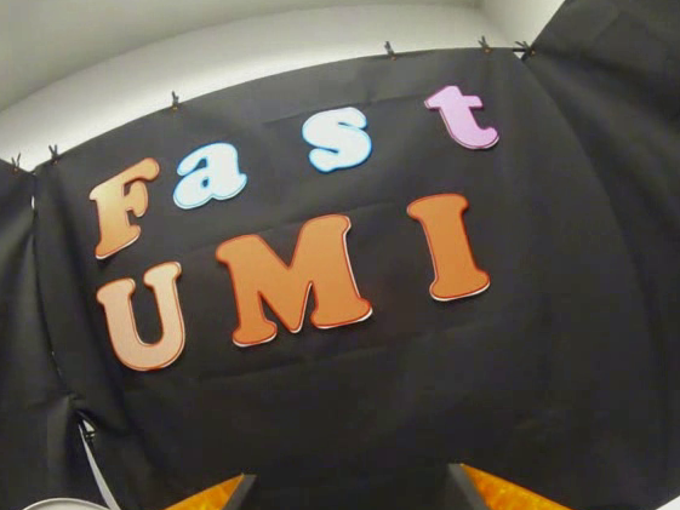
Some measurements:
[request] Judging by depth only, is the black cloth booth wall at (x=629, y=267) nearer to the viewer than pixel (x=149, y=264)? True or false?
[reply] True
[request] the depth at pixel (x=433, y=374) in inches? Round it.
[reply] Close to 39 inches.
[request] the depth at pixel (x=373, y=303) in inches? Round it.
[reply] I'd estimate 42 inches.
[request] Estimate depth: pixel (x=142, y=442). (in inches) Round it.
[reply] Pixel (x=142, y=442) sits about 44 inches away.
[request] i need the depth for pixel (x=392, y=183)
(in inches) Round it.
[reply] Depth: 46 inches.
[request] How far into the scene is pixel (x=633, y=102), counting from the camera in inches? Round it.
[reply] The depth is 38 inches.
